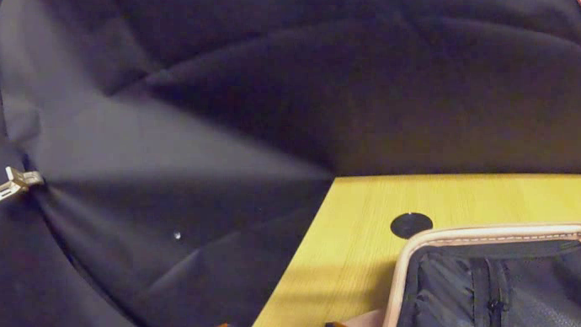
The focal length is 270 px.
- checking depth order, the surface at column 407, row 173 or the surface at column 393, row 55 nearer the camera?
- Going with the surface at column 393, row 55.
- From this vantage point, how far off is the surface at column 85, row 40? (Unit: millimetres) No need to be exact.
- The camera is 240 millimetres from the surface at column 85, row 40.
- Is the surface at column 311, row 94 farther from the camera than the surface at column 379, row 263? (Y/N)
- Y
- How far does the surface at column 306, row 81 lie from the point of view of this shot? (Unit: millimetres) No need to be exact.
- The depth is 305 millimetres.
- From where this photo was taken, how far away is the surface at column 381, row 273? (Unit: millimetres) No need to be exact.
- I'd say 237 millimetres.
